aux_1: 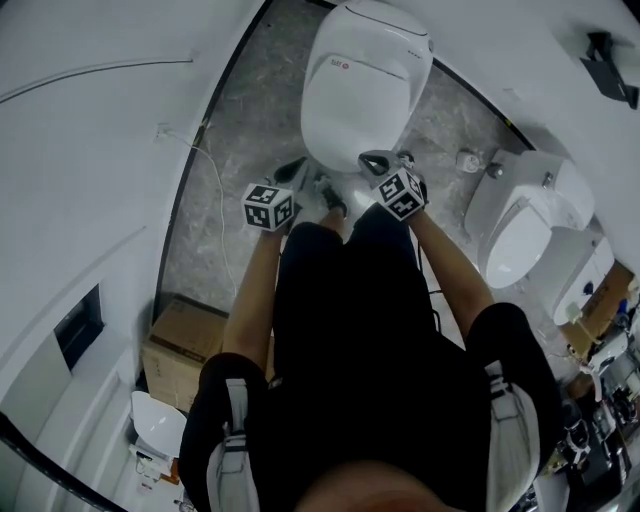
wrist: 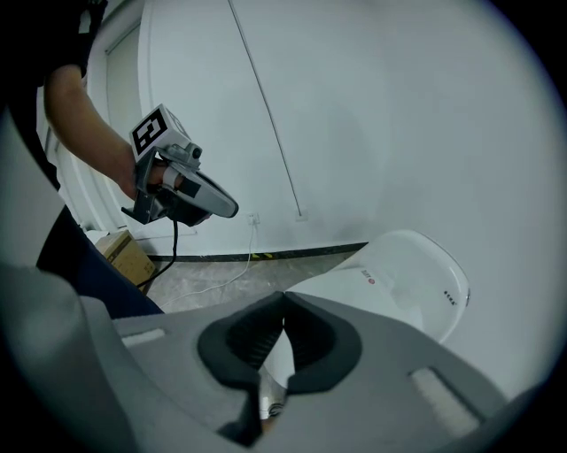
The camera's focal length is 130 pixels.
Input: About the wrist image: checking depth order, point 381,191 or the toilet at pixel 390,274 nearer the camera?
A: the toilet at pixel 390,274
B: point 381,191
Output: A
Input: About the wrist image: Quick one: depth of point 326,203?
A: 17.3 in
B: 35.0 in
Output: B
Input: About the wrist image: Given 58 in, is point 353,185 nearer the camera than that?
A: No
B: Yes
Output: B
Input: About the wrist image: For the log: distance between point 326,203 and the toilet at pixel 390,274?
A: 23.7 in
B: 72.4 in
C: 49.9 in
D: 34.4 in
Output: A
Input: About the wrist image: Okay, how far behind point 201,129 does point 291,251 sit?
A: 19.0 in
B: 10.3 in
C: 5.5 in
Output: A
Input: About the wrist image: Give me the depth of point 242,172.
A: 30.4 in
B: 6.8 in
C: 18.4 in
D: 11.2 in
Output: A
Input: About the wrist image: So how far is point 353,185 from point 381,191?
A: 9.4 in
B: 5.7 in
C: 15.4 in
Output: A
